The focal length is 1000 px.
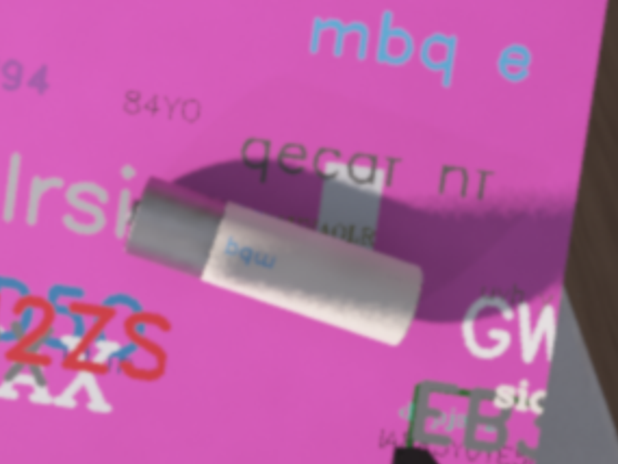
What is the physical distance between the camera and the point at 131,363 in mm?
184

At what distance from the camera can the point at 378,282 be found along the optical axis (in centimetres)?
17.1

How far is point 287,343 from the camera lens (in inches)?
7.31

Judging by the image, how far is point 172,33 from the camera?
17.6 cm

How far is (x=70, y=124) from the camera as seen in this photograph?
0.177 meters

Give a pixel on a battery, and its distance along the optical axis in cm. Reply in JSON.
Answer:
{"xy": [274, 261], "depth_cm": 16.9}

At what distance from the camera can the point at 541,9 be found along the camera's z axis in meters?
0.180

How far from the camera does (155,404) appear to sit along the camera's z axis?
7.31 inches

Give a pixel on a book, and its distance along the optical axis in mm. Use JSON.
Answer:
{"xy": [220, 9], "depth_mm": 176}

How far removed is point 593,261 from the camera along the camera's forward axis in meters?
0.845
